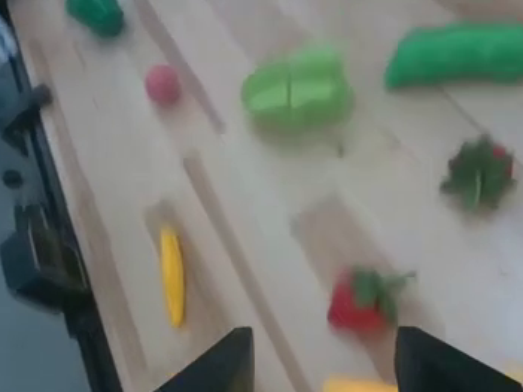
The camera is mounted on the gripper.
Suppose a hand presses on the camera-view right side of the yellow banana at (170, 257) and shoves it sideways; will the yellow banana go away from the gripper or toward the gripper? away from the gripper
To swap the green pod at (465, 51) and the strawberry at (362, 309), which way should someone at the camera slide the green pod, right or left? left
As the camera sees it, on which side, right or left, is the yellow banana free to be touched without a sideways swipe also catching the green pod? left
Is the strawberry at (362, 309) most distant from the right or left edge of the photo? left
